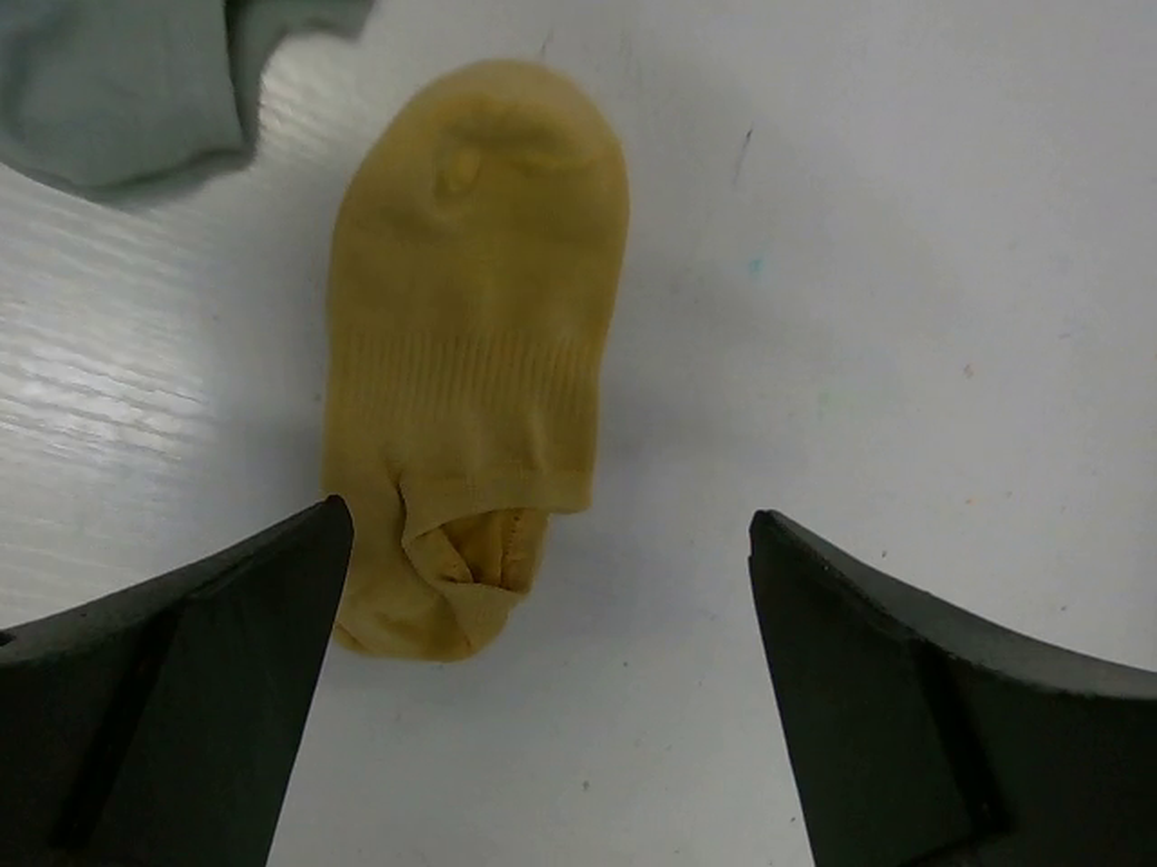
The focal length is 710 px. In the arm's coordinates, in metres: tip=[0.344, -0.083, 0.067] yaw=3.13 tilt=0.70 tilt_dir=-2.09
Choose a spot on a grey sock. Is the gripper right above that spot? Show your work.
Grey sock: at (118, 82)
Where the gripper would land: (491, 459)
Error right in the picture ~ -0.073 m
Error up in the picture ~ 0.087 m
Picture right, in the arm's axes = (cos(yaw), sin(yaw)) = (cos(3.13), sin(3.13)) = (-1.000, 0.012)
Picture up, in the arm's axes = (-sin(yaw), cos(yaw)) = (-0.012, -1.000)
Move = error right * picture right + error up * picture up = -0.073 * (-1.000, 0.012) + 0.087 * (-0.012, -1.000) = (0.072, -0.088) m
New position = tip + move = (0.344, -0.083) + (0.072, -0.088) = (0.416, -0.171) m
Length of the move = sqrt(0.072**2 + (-0.088)**2) = 0.114 m
Lined up (within 0.02 m)? 0.114 >= 0.02, so no
